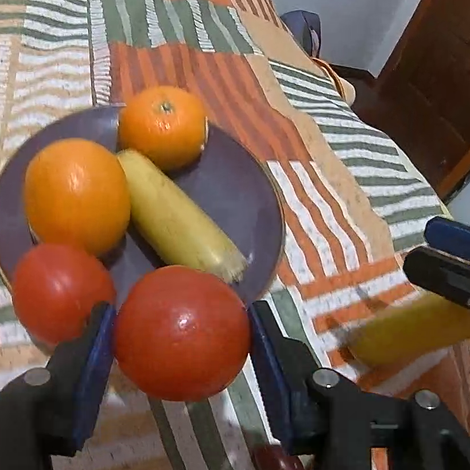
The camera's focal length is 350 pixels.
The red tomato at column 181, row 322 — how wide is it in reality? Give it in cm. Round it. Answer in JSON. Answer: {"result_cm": 4}
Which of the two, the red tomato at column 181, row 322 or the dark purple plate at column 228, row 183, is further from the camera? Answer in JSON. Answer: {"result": "dark purple plate"}
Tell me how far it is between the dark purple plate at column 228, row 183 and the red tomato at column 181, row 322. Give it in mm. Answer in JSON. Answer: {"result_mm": 173}
